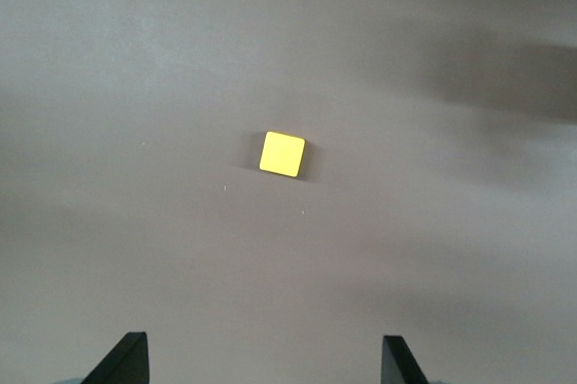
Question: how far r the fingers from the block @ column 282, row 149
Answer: ~367 millimeters

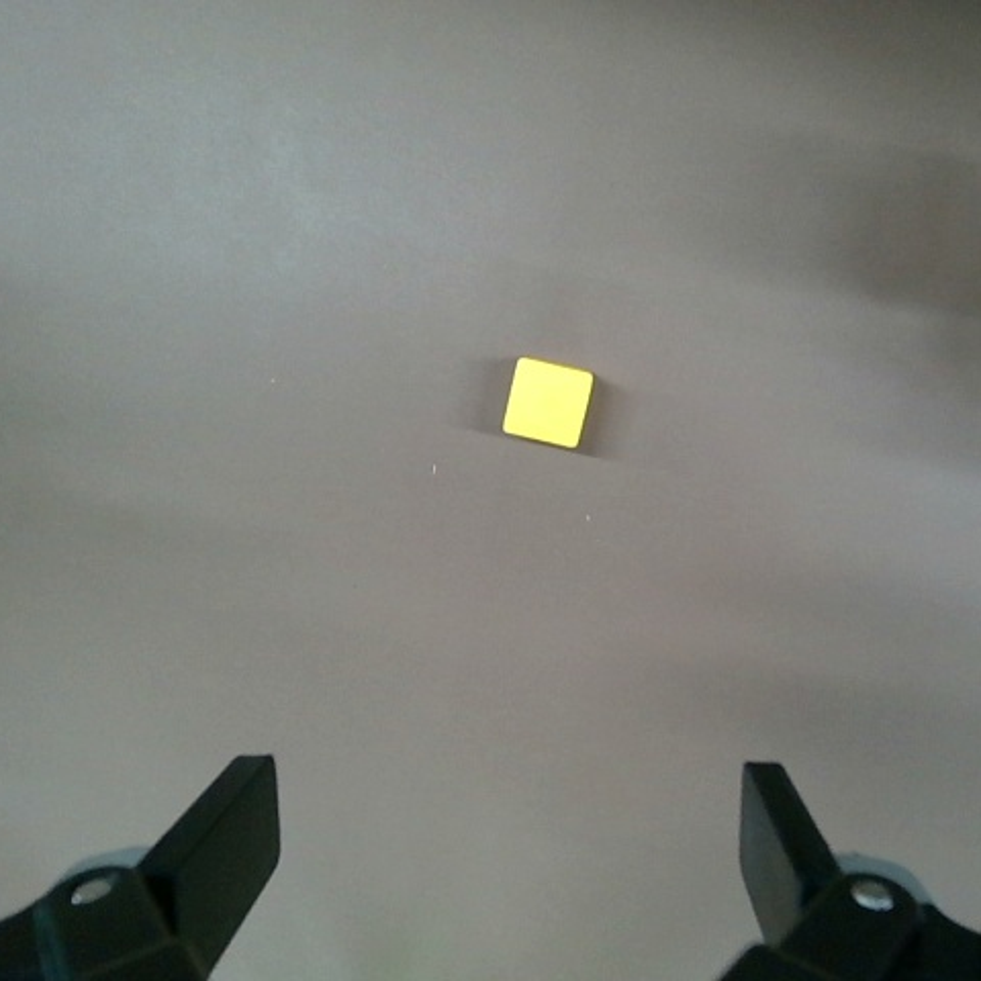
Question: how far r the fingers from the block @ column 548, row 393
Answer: ~367 millimeters

